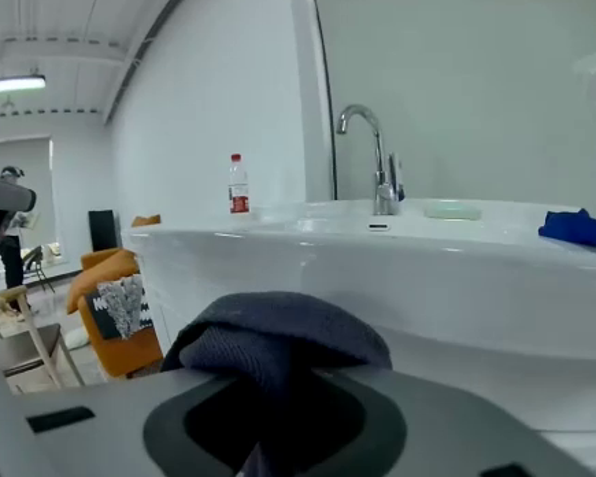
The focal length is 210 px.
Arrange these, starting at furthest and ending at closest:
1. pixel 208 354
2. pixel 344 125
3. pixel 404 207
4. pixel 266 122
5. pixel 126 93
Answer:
pixel 126 93
pixel 266 122
pixel 404 207
pixel 344 125
pixel 208 354

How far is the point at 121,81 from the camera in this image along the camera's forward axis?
173.6cm

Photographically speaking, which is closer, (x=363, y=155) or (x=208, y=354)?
(x=208, y=354)

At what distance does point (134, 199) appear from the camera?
187.6cm

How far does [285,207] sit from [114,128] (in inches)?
143.64

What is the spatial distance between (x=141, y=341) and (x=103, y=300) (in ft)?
0.84

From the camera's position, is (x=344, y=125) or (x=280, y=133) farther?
(x=280, y=133)

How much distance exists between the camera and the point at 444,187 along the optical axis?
599 mm

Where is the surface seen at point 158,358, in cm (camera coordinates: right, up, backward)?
(-65.6, -56.5, -76.5)

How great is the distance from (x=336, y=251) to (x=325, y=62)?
0.98 meters

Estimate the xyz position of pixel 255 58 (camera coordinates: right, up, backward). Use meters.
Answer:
(-0.168, 0.770, -0.717)

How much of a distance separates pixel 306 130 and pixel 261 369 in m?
0.74

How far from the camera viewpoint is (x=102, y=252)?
156.3 cm

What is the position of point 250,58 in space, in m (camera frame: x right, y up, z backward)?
(-0.196, 0.792, -0.733)

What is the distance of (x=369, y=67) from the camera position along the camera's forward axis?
2.125 ft

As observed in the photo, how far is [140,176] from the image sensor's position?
167.1cm

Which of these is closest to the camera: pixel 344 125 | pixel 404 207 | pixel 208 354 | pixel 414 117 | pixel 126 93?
pixel 208 354

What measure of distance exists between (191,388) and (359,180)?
2.630 ft

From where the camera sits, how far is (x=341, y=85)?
0.72 m

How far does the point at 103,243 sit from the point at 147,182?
6.198 feet

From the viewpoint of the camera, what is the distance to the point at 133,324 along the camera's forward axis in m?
0.65

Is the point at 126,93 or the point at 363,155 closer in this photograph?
the point at 363,155

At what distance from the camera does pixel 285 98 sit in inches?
26.49
